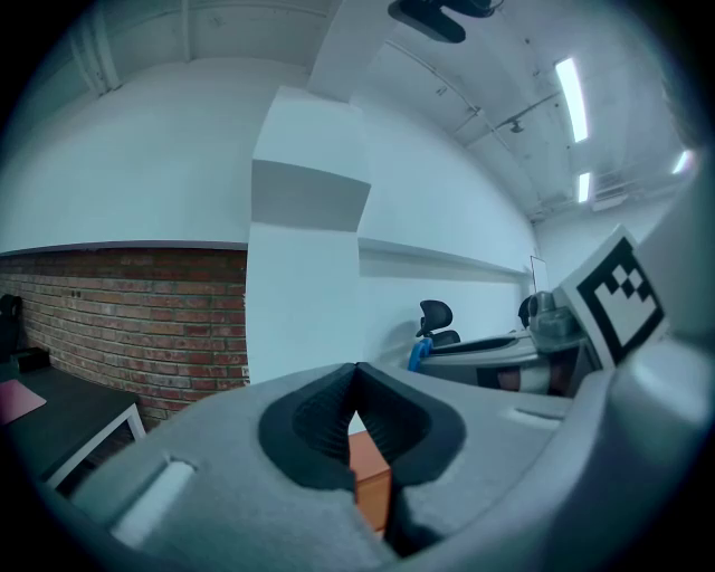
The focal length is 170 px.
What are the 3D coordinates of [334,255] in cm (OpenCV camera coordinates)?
(-8.6, -11.4, 65.4)

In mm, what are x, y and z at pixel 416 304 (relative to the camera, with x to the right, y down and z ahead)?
(396, 136, 1078)

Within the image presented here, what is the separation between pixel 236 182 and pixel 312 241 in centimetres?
42.5

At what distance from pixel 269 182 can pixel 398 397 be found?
0.627 metres

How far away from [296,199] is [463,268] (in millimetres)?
1493

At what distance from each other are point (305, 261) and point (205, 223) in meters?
0.425

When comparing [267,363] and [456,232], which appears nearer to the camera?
[267,363]

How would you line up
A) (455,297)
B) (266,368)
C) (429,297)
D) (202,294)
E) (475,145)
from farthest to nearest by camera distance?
(475,145) > (455,297) > (429,297) > (202,294) > (266,368)

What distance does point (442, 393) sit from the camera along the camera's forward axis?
6.5 centimetres

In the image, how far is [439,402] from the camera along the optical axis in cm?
5.9

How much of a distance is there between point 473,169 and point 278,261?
8.305ft

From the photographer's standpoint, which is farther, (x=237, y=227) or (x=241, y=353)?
(x=241, y=353)

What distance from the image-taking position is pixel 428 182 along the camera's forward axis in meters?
1.087

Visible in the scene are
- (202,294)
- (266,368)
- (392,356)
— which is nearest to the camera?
(266,368)

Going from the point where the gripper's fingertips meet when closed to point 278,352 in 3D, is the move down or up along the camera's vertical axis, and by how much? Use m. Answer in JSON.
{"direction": "down", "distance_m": 0.180}

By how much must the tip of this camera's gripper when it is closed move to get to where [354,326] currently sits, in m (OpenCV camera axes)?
(-0.015, 0.116, 0.542)

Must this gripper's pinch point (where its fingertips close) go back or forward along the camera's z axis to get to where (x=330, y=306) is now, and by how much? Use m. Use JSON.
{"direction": "forward", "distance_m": 0.509}

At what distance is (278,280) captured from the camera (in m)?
0.550

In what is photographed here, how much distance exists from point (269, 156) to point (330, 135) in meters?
0.272

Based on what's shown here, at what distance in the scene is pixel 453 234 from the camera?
1126 millimetres

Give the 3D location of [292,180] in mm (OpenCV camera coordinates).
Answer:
(-212, -342, 485)

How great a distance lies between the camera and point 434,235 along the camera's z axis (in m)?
1.010

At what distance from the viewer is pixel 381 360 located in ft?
2.981

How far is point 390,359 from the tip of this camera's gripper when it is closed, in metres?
0.935

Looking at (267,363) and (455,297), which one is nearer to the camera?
(267,363)

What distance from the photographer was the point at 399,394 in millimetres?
69

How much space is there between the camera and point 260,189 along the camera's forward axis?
46.8 centimetres
